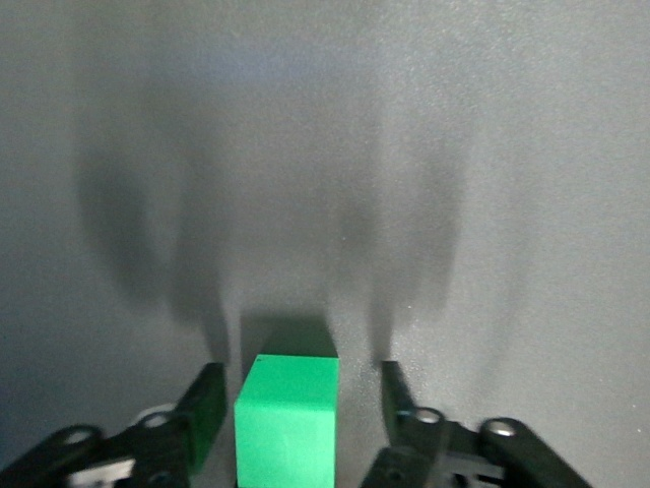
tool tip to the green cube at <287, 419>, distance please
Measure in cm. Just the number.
4.2
